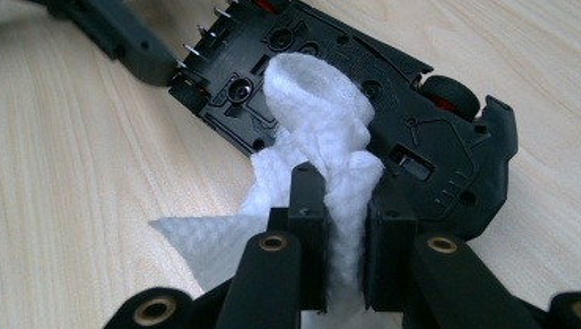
Question: Checking: how far is the spot at [230, 106] from my camera right now, in inches?
Answer: 5.6

Question: Hey, which is nearer the camera, the spot at [521, 150] or the spot at [320, 101]?
Answer: spot at [320, 101]

Question: If you measured from the camera, would the spot at [240, 99] or the spot at [103, 68] be closer?
Answer: spot at [240, 99]

Question: Need depth of the spot at [559, 221] from the camera. I need it in inches.
Answer: 4.8

Question: Between the spot at [230, 106] and the spot at [517, 247], how far is it, in inches?
Answer: 4.8

